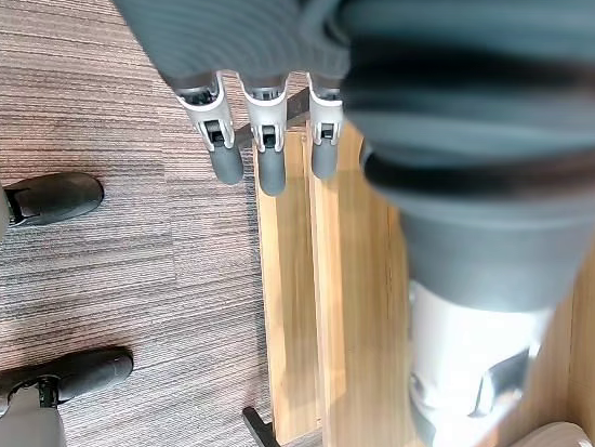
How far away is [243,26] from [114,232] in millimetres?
533

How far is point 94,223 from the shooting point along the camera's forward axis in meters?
0.501

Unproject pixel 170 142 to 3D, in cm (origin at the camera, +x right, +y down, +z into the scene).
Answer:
(-21.3, -13.6, 54.4)

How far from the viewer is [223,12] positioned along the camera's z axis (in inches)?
2.48

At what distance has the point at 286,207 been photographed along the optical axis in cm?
54.4

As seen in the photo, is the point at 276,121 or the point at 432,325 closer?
the point at 432,325

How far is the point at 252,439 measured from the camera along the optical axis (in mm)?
662

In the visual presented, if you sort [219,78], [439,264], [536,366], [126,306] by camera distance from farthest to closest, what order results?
[126,306]
[536,366]
[219,78]
[439,264]

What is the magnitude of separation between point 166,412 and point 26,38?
0.625 metres

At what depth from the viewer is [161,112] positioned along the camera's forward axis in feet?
1.748

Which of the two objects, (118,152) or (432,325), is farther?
(118,152)

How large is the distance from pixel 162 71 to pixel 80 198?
0.480 metres

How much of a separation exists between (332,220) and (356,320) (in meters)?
0.121

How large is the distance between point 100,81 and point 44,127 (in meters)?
0.103

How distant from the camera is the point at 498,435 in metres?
0.257

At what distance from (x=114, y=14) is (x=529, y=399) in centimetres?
69.5

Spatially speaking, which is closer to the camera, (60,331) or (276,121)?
(276,121)

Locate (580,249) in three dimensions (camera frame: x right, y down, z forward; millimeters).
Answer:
(43, 4, 51)

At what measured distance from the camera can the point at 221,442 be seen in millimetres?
629

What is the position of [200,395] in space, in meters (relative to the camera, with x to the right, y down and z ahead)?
(-0.184, 0.326, 0.604)

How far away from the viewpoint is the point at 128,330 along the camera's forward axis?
536 mm

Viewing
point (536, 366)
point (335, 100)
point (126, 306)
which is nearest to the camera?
point (335, 100)

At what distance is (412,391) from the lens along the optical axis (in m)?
0.079
